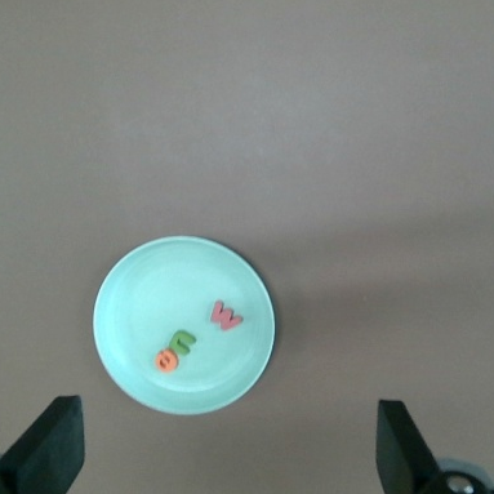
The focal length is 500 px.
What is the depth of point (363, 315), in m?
0.557
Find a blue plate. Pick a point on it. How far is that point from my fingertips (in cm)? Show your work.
Where the fingertips would meet: pixel (234, 409), depth ≈ 16.4 cm
Blue plate: pixel (182, 316), depth ≈ 56.3 cm
Forward = object depth − fingertip depth = 56.3 − 16.4 = 39.9 cm
Right of the fingertips ≈ -8.5 cm
Down from the fingertips ≈ 4.0 cm
Distance = √(forward² + right² + down²) = √(39.9² + (-8.5)² + 4.0²) = 41.0 cm
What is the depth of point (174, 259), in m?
0.555
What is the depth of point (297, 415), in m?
0.572
